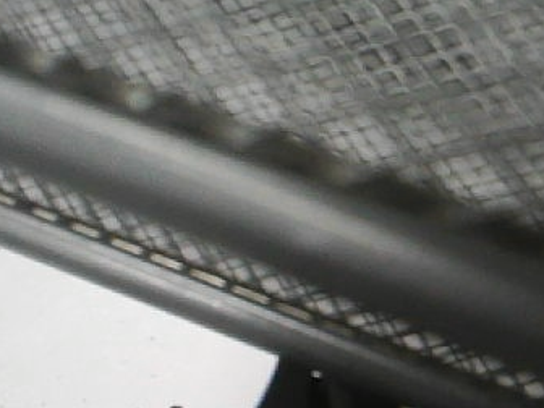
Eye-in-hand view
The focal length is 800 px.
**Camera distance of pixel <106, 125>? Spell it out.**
Twelve centimetres

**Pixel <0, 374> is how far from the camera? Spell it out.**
Twenty-one centimetres

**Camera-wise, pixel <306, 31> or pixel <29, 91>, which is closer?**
Pixel <29, 91>

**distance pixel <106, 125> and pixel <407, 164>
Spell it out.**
Nine centimetres

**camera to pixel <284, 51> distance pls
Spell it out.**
Twenty-one centimetres

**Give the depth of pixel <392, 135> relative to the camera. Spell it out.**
Twenty centimetres

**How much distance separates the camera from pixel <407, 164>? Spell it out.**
Nineteen centimetres

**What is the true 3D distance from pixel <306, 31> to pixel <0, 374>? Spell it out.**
Twelve centimetres

